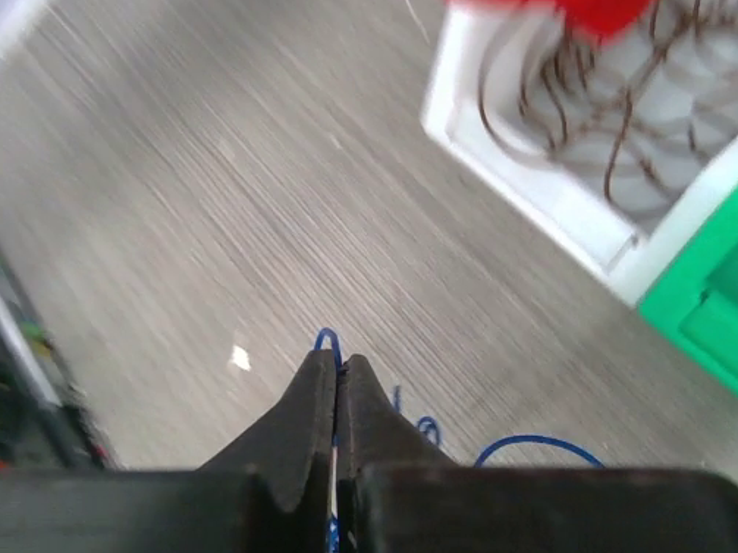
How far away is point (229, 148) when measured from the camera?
0.369 meters

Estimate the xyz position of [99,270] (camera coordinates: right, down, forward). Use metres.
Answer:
(-0.170, -0.004, 0.392)

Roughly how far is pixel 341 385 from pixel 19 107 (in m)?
0.440

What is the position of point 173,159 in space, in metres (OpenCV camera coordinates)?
(-0.119, -0.072, 0.384)

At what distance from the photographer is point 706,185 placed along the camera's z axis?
7.84 inches

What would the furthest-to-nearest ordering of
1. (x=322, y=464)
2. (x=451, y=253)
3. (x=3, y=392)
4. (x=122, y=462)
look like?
1. (x=3, y=392)
2. (x=122, y=462)
3. (x=451, y=253)
4. (x=322, y=464)

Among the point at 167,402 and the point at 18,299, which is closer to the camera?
the point at 167,402

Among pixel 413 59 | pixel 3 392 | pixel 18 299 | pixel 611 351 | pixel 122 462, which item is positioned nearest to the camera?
pixel 611 351

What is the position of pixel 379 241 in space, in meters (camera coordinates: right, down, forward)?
(0.005, -0.018, 0.322)

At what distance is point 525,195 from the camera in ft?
0.853

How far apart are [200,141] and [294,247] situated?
0.318 feet

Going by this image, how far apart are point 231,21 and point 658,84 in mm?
246

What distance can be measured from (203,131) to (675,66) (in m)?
0.253

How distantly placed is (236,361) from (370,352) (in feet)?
0.257

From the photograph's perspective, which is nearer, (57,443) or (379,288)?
(379,288)

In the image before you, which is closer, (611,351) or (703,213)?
(703,213)

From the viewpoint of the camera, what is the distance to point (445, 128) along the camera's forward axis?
0.911ft

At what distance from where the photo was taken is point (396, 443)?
0.287 feet

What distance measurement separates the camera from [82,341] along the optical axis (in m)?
0.387

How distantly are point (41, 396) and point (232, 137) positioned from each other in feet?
0.657

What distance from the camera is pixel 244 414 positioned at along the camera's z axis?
334mm

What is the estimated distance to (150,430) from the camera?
14.00 inches

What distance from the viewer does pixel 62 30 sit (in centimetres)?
44.7
